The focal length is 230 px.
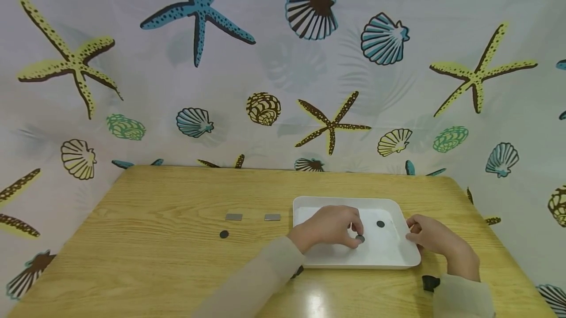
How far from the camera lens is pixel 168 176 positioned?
0.679 meters

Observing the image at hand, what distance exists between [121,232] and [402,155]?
0.746 m

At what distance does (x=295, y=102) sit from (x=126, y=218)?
50.1 cm

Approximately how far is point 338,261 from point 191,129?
49.2cm

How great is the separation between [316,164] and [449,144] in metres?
0.376

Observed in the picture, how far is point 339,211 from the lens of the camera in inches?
18.37

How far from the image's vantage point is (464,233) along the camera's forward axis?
59.3cm

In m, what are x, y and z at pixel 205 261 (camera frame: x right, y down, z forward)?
(-0.194, 0.241, 0.488)

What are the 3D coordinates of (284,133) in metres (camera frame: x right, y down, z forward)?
(-0.039, -0.071, 0.623)

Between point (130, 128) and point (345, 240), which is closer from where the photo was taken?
point (345, 240)

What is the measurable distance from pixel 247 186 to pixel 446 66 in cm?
57.4

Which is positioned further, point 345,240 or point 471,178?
point 471,178

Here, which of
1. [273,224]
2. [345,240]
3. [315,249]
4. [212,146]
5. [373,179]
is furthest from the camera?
[373,179]

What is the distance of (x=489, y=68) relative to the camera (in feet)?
1.644

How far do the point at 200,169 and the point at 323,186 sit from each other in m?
0.373

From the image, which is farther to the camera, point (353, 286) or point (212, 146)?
point (212, 146)

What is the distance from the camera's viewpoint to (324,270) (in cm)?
49.5

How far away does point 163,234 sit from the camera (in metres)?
0.525

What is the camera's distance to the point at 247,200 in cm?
61.7

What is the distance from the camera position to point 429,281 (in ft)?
1.417

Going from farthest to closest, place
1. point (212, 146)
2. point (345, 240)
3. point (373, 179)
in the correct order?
point (373, 179), point (212, 146), point (345, 240)

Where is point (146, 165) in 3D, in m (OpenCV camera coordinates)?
(-0.454, 0.027, 0.699)

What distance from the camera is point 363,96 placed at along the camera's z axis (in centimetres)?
54.6
